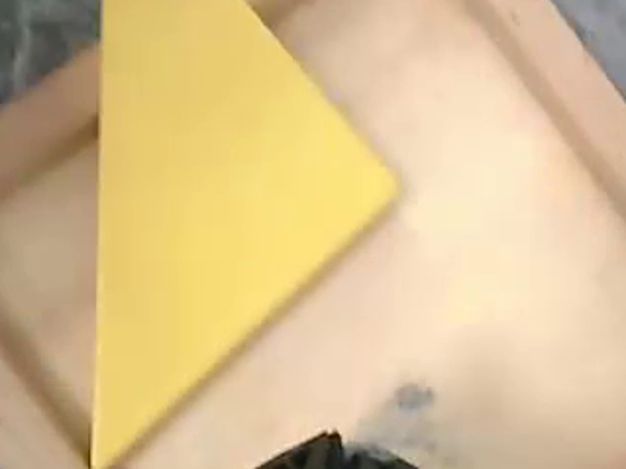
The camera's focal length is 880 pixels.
If I'm looking through this camera, how far away is pixel (566, 405) (cm)? Number only. 15.8
Tell me how far into the scene pixel (275, 324) sits, measured from the camera. Measure in cm. Number only. 16.0
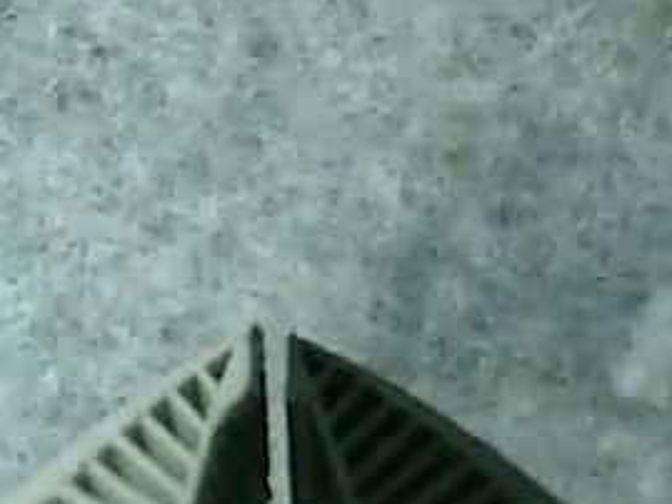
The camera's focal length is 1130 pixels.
If I'm looking through this camera, how far away is pixel (560, 223) (cm)? Number only. 14.8
Tell me how far into the scene pixel (600, 168) sits, measured from the camera. Measure in cm. Number only. 14.7
